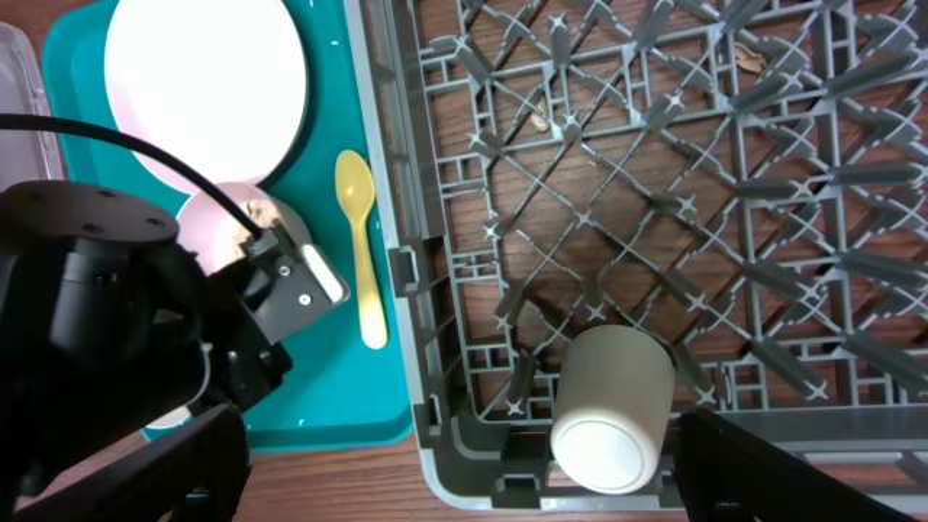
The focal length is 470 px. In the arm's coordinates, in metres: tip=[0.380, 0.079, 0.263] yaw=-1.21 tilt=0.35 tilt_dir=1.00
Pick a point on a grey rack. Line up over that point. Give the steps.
Grey rack: at (835, 193)
Going straight down, the gripper lands at: (536, 255)
Error right in the image ≈ 0.185 m
Error up in the image ≈ 0.048 m
Image right, in the arm's axes = (cos(yaw), sin(yaw)) = (cos(-1.21), sin(-1.21)) = (0.353, -0.936)
Image up, in the arm's axes = (-sin(yaw), cos(yaw)) = (0.936, 0.353)
Move = error right * image right + error up * image up = 0.185 * (0.353, -0.936) + 0.048 * (0.936, 0.353) = (0.110, -0.156) m
New position = tip + move = (0.380, 0.079) + (0.110, -0.156) = (0.490, -0.077) m
Distance to move = sqrt(0.110^2 + (-0.156)^2) = 0.191 m
Lined up to begin with (within 0.02 m)? 0.191 >= 0.02, so no
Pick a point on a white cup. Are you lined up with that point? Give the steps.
White cup: at (614, 400)
Going straight down, the gripper lands at: (536, 255)
Error right in the image ≈ 0.049 m
Error up in the image ≈ -0.065 m
Image right, in the arm's axes = (cos(yaw), sin(yaw)) = (cos(-1.21), sin(-1.21)) = (0.353, -0.936)
Image up, in the arm's axes = (-sin(yaw), cos(yaw)) = (0.936, 0.353)
Move = error right * image right + error up * image up = 0.049 * (0.353, -0.936) + (-0.065) * (0.936, 0.353) = (-0.044, -0.069) m
New position = tip + move = (0.380, 0.079) + (-0.044, -0.069) = (0.336, 0.010) m
Distance to move = sqrt((-0.044)^2 + (-0.069)^2) = 0.082 m
Lined up (within 0.02 m)? 0.082 >= 0.02, so no
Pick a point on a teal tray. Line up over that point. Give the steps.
Teal tray: at (337, 406)
Going straight down, the gripper lands at: (536, 255)
Error right in the image ≈ -0.170 m
Error up in the image ≈ -0.143 m
Image right, in the arm's axes = (cos(yaw), sin(yaw)) = (cos(-1.21), sin(-1.21)) = (0.353, -0.936)
Image up, in the arm's axes = (-sin(yaw), cos(yaw)) = (0.936, 0.353)
Move = error right * image right + error up * image up = -0.170 * (0.353, -0.936) + (-0.143) * (0.936, 0.353) = (-0.194, 0.109) m
New position = tip + move = (0.380, 0.079) + (-0.194, 0.109) = (0.186, 0.188) m
Distance to move = sqrt((-0.194)^2 + 0.109^2) = 0.223 m
Lined up to begin with (within 0.02 m)? 0.223 >= 0.02, so no
